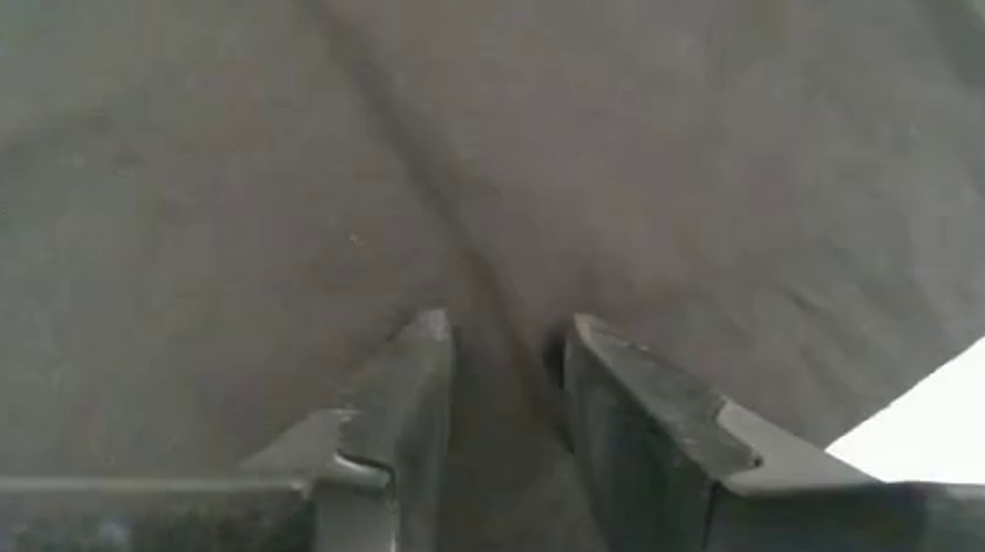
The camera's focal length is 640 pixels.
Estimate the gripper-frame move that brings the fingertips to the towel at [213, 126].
Left by 0.054m; up by 0.032m; forward by 0.019m
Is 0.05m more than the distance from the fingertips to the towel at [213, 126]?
No
